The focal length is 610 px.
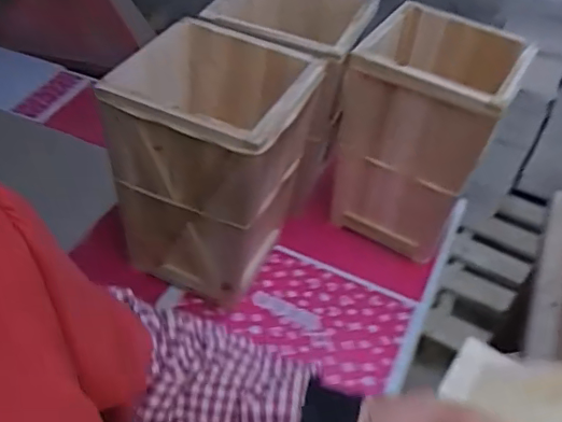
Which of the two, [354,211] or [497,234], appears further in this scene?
[497,234]

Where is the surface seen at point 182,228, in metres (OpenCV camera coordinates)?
(-0.152, 0.027, 0.939)

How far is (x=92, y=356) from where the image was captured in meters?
0.292

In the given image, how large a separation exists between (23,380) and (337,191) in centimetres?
92.0

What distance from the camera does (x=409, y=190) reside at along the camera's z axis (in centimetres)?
106.0

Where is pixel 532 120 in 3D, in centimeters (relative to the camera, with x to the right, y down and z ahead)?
(61.3, -22.2, 150.0)

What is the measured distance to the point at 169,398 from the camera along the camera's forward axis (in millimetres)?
425

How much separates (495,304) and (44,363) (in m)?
1.421

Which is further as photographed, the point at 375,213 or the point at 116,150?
the point at 375,213

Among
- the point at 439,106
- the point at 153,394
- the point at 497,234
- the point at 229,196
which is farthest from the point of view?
the point at 497,234

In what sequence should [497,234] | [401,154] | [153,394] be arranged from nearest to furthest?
[153,394] → [401,154] → [497,234]

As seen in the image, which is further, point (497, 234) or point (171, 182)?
point (497, 234)

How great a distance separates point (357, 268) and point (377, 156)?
0.744 ft

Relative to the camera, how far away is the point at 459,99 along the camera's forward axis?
915 mm

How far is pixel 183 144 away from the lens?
813mm

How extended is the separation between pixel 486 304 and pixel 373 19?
811 millimetres

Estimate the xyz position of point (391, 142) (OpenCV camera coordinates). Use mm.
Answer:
(185, -114, 1025)

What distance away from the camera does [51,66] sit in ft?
6.747

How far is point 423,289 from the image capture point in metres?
1.106

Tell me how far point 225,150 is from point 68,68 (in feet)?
4.960

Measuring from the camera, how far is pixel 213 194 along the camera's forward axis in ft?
2.782

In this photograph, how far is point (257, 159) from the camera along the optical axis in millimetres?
775

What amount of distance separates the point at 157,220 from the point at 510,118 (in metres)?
0.954
